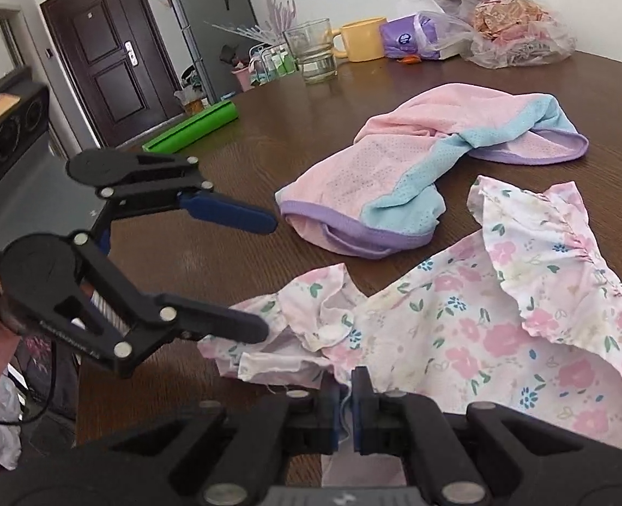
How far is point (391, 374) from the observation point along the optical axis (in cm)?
17.0

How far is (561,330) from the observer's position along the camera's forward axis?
6.08 inches

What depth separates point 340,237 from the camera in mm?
266

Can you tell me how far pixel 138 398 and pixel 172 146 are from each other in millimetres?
462

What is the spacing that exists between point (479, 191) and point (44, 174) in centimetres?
24.3

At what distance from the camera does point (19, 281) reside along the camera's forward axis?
0.150m

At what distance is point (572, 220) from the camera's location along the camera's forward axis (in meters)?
0.194

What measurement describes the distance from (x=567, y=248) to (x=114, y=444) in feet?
0.692

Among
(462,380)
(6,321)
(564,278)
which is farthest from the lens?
(6,321)

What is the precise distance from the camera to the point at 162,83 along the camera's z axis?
4062 mm

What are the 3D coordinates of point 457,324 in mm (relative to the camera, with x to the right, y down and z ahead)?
(66, 32, 174)

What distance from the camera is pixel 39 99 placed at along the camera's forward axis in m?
0.167

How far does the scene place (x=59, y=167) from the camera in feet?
0.656

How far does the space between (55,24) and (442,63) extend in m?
4.665

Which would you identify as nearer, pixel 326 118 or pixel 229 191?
pixel 229 191

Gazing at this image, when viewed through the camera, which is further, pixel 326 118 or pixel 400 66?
pixel 400 66

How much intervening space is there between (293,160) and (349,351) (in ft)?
0.931

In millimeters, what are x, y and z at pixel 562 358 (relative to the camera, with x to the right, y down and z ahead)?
(110, 46, 149)

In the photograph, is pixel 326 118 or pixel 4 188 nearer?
pixel 4 188

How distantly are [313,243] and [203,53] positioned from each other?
9.864 feet

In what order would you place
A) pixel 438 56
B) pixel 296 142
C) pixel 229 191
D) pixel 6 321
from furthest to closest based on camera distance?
pixel 438 56 → pixel 296 142 → pixel 229 191 → pixel 6 321

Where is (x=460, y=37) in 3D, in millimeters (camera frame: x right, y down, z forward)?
(225, -340, 542)

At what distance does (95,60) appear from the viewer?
3.687 meters
